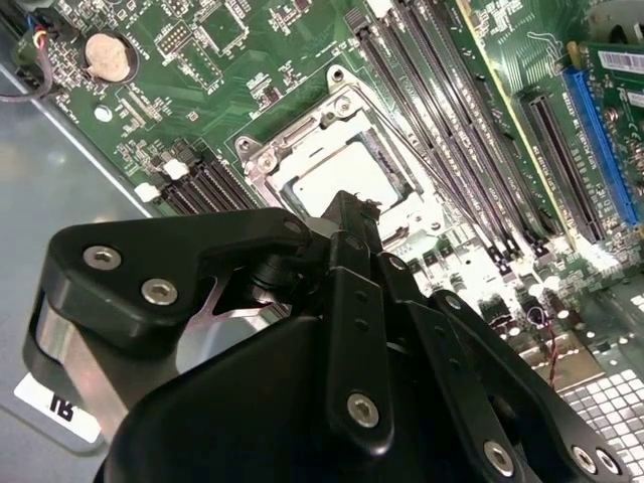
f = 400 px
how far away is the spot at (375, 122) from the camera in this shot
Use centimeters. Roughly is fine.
about 19 centimeters
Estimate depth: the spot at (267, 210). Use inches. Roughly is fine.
about 5 inches
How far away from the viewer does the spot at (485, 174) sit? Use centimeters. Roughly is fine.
about 20 centimeters
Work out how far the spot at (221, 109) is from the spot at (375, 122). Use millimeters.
about 75 millimeters
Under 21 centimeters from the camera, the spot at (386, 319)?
yes
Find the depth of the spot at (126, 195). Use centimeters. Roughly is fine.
about 21 centimeters
